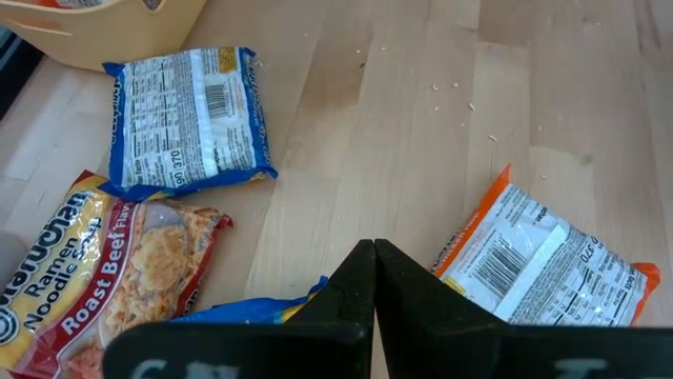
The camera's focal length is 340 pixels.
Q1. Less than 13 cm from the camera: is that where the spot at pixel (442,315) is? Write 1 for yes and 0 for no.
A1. 1

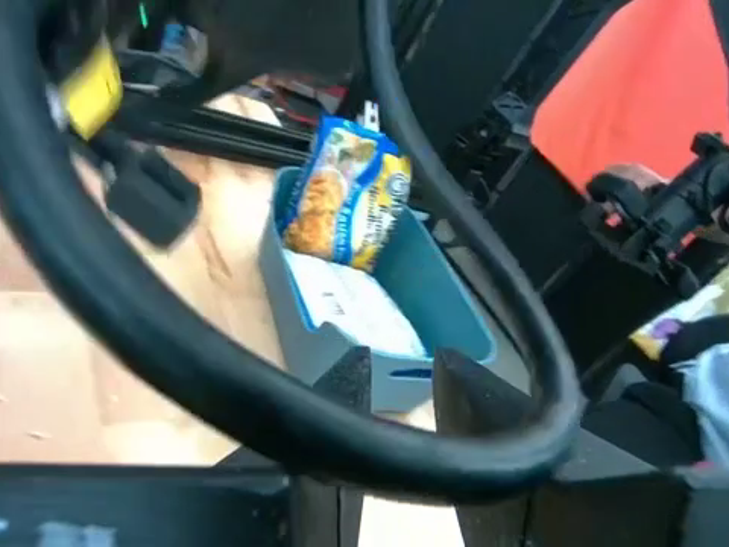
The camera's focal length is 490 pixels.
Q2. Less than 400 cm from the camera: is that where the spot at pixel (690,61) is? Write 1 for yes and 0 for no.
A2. 1

